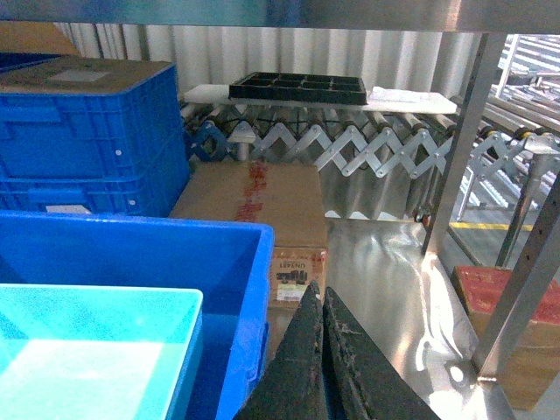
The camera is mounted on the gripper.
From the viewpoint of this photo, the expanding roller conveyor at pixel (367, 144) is 42.0 inches away.
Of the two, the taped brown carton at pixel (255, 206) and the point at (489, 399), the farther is the taped brown carton at pixel (255, 206).
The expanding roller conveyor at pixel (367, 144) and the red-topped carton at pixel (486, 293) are 21.4 inches apart.
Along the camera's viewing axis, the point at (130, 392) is 17.3 inches out.
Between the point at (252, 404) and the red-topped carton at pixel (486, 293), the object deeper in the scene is the red-topped carton at pixel (486, 293).
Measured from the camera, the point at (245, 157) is 42.6 inches away.
